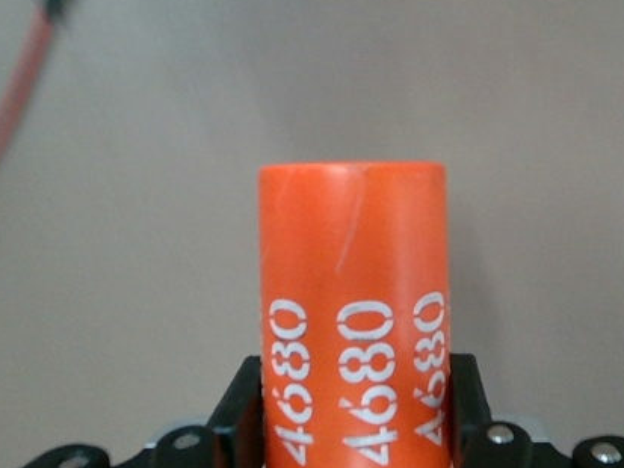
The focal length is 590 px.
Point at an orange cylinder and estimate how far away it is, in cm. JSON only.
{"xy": [351, 233], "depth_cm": 12.7}
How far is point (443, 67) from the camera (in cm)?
26.5
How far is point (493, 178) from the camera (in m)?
0.268
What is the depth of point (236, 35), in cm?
25.3
